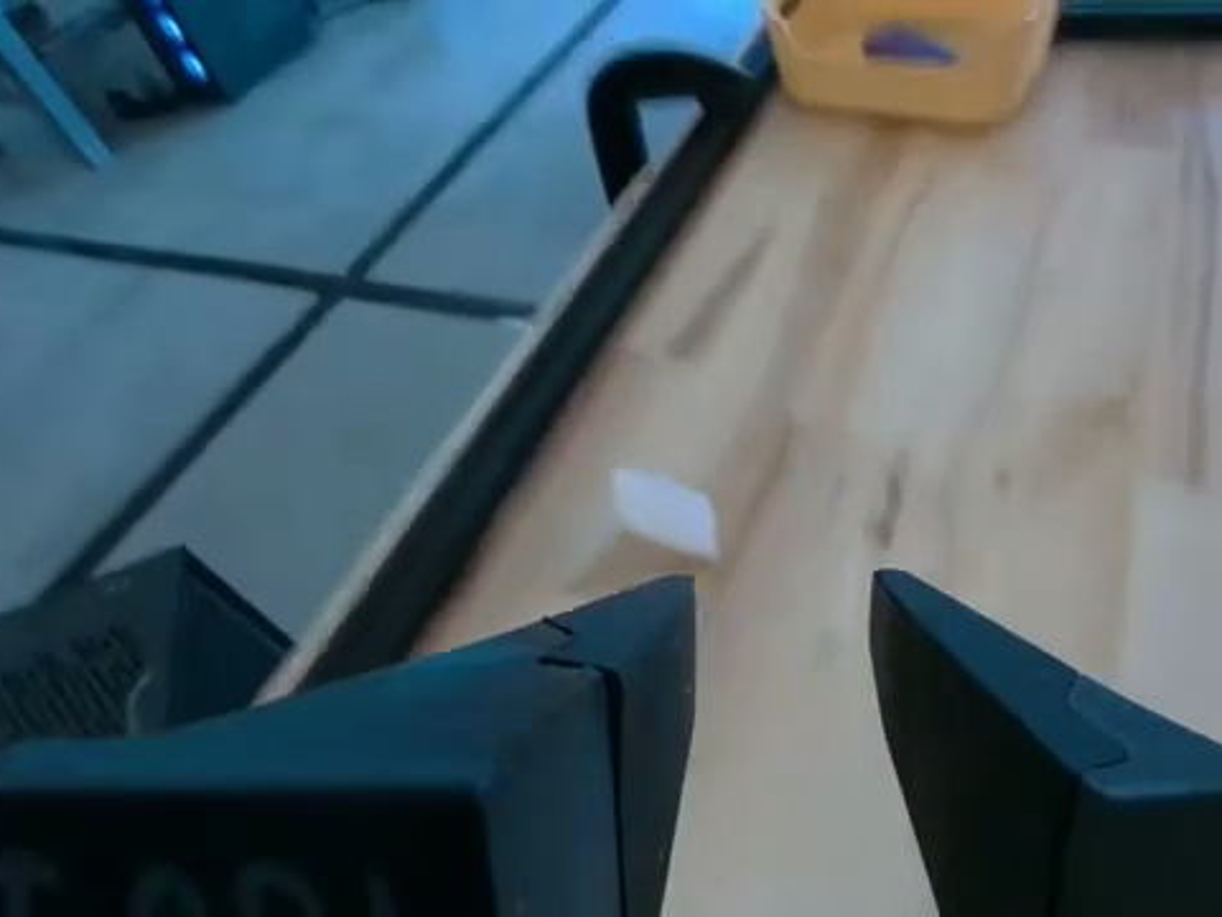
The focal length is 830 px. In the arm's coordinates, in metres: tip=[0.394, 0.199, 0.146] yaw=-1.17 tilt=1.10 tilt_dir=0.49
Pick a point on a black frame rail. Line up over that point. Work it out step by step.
Black frame rail: at (642, 238)
Where the gripper would land: below the picture
Error right in the picture ≈ -0.064 m
Error up in the picture ≈ 0.310 m
Picture right, in the arm's axes = (cos(yaw), sin(yaw)) = (cos(-1.17), sin(-1.17)) = (0.390, -0.921)
Picture up, in the arm's axes = (-sin(yaw), cos(yaw)) = (0.921, 0.390)
Move = error right × picture right + error up × picture up = -0.064 × (0.390, -0.921) + 0.310 × (0.921, 0.390) = (0.261, 0.180) m
Target = tip + move = (0.394, 0.199) + (0.261, 0.180) = (0.655, 0.379) m
Distance to move = √(0.261² + 0.180²) = 0.317 m
Already lined up (within 0.02 m)? 0.317 ≥ 0.02, so no
